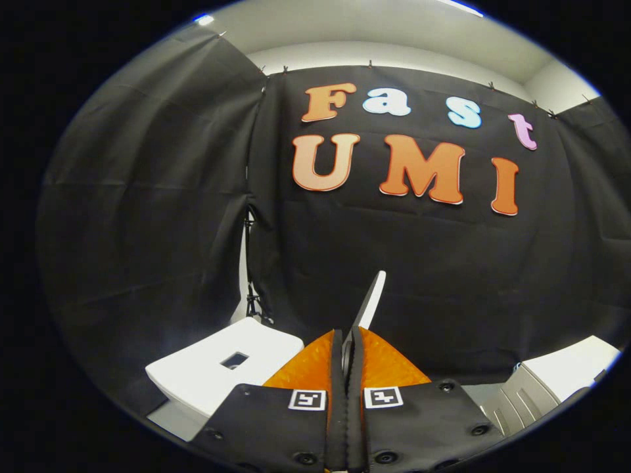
In this image, the depth of the spot at (386, 329) is roughly 98 centimetres.
The spot at (225, 200) lies at roughly 111 centimetres from the camera.
The depth offset of the spot at (289, 314) relative to the spot at (373, 254) is 35 centimetres.
Between the spot at (461, 203) and the spot at (273, 225), the one that lies farther from the camera is the spot at (273, 225).
From the viewpoint of this photo, the spot at (229, 372) is 33 centimetres away.
